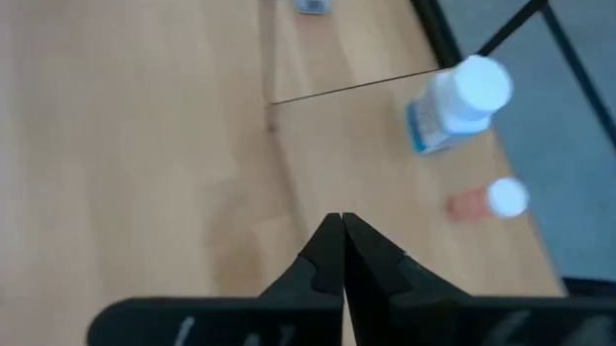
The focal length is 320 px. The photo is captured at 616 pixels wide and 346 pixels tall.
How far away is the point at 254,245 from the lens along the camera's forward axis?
295mm

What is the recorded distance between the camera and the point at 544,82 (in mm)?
1343

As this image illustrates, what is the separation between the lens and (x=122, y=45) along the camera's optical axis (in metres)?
0.325

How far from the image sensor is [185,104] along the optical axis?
31.8 centimetres

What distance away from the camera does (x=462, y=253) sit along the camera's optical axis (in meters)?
0.268

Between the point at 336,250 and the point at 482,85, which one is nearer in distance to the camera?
the point at 336,250

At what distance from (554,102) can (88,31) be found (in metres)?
1.613

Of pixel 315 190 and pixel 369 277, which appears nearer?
pixel 369 277

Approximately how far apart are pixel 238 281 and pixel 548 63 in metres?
1.645

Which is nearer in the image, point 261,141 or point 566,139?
point 261,141

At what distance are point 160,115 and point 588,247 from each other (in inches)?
60.57

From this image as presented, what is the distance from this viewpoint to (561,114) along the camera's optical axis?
131.7 centimetres

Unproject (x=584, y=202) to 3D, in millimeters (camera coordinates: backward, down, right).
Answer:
(-1238, 117, 1081)

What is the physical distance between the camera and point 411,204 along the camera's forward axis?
27.3 cm

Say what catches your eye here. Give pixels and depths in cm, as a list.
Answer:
- white bottle (457, 98): 21.1 cm
- pink bottle (488, 200): 21.9 cm

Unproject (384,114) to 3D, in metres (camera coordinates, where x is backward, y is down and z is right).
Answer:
(-0.289, -0.053, 0.069)

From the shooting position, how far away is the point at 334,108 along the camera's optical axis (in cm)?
28.5

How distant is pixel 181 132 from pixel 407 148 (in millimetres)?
214
